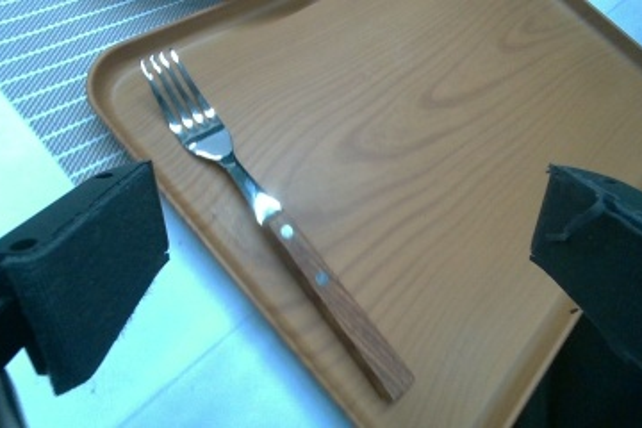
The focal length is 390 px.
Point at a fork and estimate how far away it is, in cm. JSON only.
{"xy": [195, 123], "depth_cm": 20.2}
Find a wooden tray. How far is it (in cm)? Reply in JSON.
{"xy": [405, 107], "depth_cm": 24.4}
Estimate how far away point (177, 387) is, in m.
0.157
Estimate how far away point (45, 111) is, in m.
0.190
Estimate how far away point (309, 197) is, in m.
0.203
